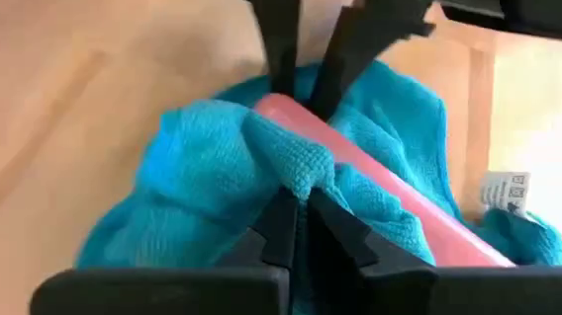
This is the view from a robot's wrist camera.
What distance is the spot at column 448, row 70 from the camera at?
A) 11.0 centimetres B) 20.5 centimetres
B
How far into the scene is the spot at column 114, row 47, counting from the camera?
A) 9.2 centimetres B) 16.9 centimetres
B
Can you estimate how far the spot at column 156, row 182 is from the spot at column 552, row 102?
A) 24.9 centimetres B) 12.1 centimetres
A
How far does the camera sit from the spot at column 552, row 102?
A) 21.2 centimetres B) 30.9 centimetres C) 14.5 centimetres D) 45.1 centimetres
A
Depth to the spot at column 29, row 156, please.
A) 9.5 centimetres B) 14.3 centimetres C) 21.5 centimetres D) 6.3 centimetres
B
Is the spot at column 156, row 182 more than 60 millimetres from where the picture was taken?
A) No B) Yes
B
